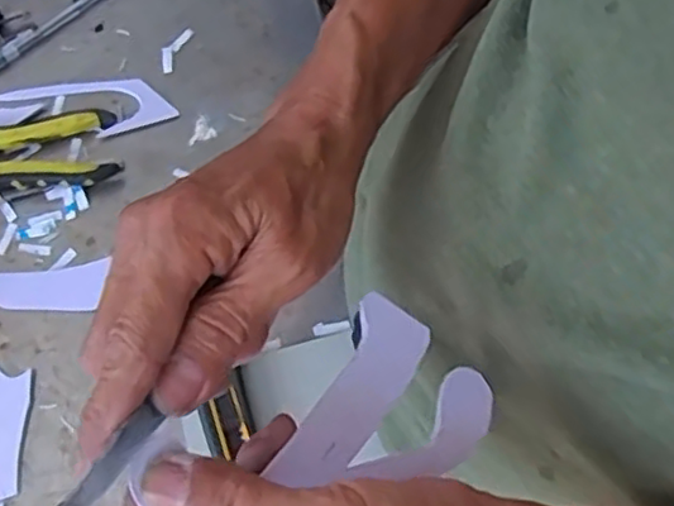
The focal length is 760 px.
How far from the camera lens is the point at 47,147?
56.1 centimetres

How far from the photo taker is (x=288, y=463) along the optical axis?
0.269 m

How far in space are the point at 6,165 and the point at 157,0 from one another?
19.9 centimetres

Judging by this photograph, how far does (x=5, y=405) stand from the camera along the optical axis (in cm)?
48.3

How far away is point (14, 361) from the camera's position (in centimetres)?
49.5

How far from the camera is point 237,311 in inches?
10.03

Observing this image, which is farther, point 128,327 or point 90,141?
point 90,141

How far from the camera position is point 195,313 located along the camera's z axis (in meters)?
0.254

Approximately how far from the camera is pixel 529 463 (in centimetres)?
31.1

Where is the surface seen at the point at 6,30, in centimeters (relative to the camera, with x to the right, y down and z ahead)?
(-27.1, -18.2, 59.6)

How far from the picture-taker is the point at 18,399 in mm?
485

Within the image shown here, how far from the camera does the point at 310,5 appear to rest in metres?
0.629

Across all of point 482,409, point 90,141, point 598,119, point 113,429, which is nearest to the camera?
point 113,429

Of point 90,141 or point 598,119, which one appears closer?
point 598,119

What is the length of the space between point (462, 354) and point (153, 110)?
0.354 metres

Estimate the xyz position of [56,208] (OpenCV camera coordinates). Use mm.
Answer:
(-206, -33, 542)

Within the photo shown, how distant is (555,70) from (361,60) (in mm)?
75

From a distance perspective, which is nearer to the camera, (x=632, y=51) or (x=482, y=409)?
(x=632, y=51)

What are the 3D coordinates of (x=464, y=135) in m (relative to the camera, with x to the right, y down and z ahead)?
(0.050, -0.047, 0.309)

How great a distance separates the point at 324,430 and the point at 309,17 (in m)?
0.435

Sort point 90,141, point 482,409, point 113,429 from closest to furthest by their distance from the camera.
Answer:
1. point 113,429
2. point 482,409
3. point 90,141

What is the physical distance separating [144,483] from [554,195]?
0.173 m
